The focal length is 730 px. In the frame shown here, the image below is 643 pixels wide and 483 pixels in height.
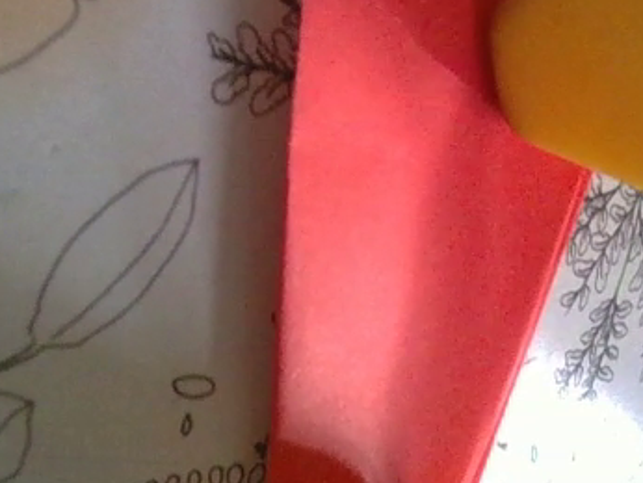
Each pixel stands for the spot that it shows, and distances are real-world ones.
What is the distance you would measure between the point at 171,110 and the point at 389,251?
2.8 cm

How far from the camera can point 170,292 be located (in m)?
0.069

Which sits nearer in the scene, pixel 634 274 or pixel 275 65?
pixel 275 65

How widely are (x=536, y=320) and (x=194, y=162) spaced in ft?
0.177

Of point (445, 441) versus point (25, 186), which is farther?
point (445, 441)

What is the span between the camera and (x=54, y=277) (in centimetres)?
6.3

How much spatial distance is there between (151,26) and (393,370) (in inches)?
1.79

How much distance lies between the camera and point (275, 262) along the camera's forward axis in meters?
0.075

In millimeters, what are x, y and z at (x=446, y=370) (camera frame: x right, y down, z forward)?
(16, 16, 89)

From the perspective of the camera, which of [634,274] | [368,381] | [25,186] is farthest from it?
[634,274]

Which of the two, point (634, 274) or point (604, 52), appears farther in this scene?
point (634, 274)

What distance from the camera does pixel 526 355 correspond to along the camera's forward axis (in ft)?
0.330

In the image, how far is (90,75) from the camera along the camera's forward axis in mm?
62

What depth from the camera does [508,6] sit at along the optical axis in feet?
0.255

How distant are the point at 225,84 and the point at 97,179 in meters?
0.014

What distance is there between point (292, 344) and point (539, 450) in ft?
0.173

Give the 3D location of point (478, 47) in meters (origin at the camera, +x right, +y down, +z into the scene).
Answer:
(0.018, -0.022, 0.081)

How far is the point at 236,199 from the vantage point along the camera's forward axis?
7.1cm

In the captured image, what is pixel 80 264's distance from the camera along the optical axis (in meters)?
0.064

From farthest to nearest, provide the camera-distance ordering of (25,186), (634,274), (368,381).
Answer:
1. (634,274)
2. (368,381)
3. (25,186)

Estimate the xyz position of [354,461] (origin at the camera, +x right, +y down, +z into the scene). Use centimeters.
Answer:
(0.4, 2.6, 8.4)

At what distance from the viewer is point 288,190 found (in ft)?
0.240
